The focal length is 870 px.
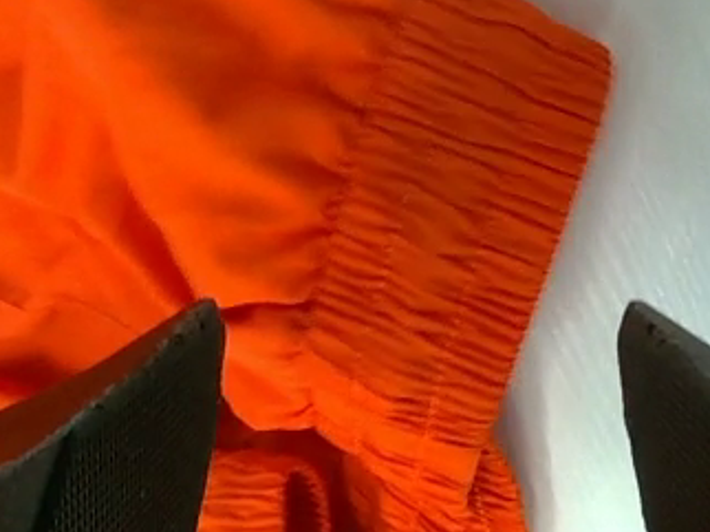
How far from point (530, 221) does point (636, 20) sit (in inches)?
2.09

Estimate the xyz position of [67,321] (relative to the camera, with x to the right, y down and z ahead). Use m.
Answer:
(-0.098, 0.018, 0.301)

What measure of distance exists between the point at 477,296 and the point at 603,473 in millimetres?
84

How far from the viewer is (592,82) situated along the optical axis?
18.6 cm

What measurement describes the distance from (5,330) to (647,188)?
227mm

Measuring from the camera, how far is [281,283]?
209 mm

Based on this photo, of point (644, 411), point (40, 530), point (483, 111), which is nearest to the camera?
point (40, 530)

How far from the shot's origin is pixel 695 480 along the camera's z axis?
0.341ft

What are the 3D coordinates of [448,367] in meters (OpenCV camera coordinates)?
(0.023, 0.024, 0.205)

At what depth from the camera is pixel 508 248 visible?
0.20m

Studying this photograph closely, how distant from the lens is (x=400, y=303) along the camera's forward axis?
0.20 metres

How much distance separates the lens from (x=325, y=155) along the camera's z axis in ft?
0.68

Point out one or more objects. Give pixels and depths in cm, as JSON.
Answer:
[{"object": "gathered waistband", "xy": [455, 250], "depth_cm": 20.0}]

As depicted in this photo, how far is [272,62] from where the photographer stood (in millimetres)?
208

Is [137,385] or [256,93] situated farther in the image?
[256,93]

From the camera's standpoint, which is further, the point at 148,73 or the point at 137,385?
the point at 148,73

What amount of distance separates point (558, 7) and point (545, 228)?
0.05 metres

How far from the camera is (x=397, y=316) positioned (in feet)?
0.67
